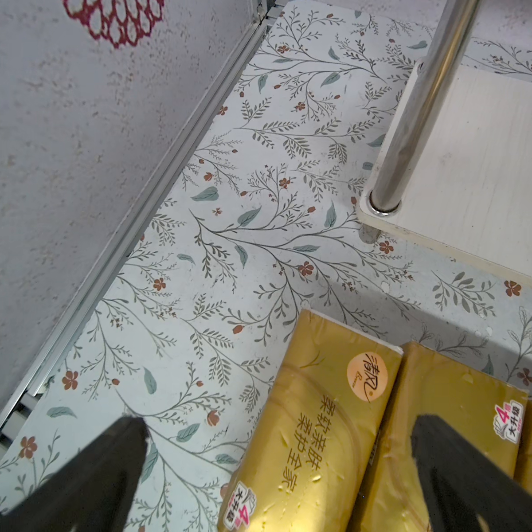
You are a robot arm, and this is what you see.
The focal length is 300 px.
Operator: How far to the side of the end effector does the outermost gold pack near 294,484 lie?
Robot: right 0.5 cm
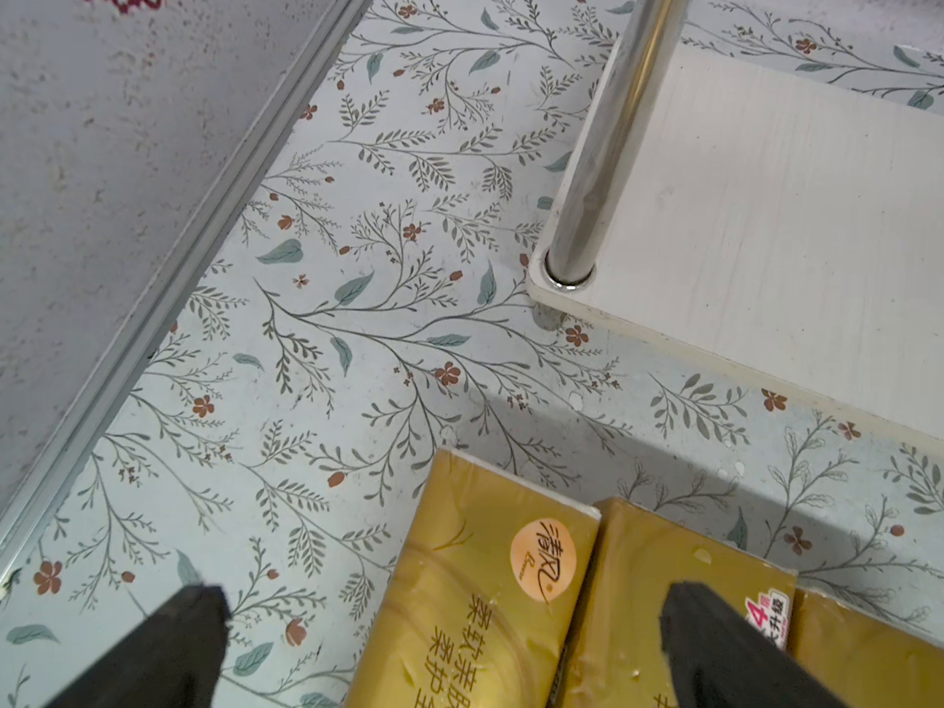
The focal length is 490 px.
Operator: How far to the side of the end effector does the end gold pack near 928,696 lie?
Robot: right 18.7 cm
